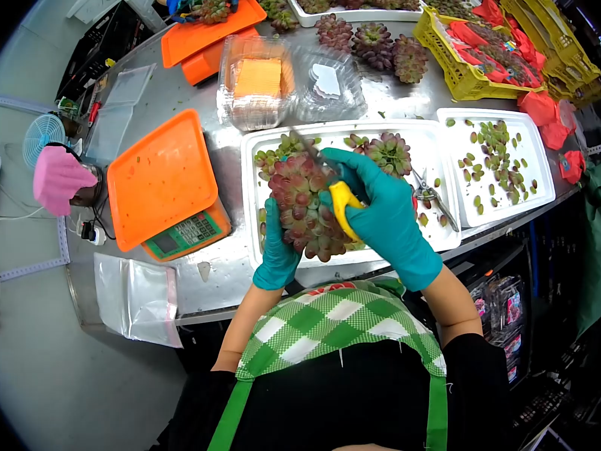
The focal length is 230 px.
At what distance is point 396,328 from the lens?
16.9cm

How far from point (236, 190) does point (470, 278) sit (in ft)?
2.15

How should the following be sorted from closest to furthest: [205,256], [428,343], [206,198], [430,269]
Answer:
1. [428,343]
2. [430,269]
3. [206,198]
4. [205,256]

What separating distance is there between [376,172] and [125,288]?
27.95 inches

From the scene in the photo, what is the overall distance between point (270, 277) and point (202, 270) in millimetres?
290

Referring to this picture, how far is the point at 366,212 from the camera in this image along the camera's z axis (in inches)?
7.86

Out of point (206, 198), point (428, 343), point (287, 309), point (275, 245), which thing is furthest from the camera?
point (206, 198)

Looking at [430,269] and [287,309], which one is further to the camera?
[287,309]

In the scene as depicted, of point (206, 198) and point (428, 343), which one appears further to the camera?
point (206, 198)

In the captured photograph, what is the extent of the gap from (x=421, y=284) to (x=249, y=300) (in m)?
0.24

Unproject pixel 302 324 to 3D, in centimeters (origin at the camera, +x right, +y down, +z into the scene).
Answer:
(0.2, 9.8, 21.6)

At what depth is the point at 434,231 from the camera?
46.8cm

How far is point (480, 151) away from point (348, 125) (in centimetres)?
39.1

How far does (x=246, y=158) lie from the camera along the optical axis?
18.50 inches

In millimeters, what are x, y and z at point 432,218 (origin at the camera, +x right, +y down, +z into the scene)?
(306, -18, 471)

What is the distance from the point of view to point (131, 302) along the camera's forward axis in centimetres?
52.0

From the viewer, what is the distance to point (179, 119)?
41.6 centimetres

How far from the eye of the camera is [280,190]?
0.26m

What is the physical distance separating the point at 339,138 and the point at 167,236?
17.50 inches

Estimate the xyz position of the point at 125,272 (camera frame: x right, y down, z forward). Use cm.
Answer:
(-51.4, 13.3, 52.2)

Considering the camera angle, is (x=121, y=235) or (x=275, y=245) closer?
(x=275, y=245)

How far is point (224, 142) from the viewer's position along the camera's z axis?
0.53 meters

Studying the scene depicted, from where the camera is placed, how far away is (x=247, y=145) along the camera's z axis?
1.542 ft
